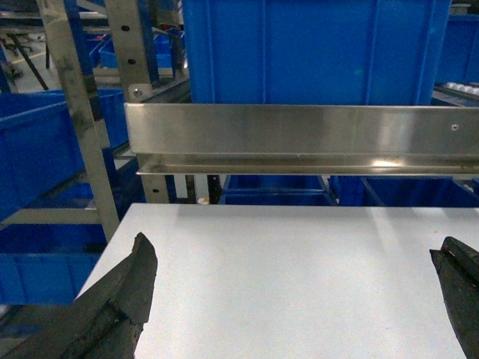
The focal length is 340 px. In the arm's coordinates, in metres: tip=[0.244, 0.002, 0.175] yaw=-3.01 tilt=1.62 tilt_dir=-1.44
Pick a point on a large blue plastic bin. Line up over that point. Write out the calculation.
Large blue plastic bin: pixel (319, 38)
Spot straight below the gripper: below the image
Offset right in the image ≈ 0.057 m
Offset up in the image ≈ 0.372 m
Image right, in the arm's axes = (cos(yaw), sin(yaw)) = (cos(-3.01), sin(-3.01)) = (-0.991, -0.131)
Image up, in the arm's axes = (-sin(yaw), cos(yaw)) = (0.131, -0.991)
Move = offset right * image right + offset up * image up = 0.057 * (-0.991, -0.131) + 0.372 * (0.131, -0.991) = (-0.008, -0.376) m
Target = tip + move = (0.244, 0.002) + (-0.008, -0.376) = (0.236, -0.374) m
Distance to move = sqrt((-0.008)^2 + (-0.376)^2) = 0.376 m
Already lined up (within 0.02 m)? 0.376 >= 0.02, so no
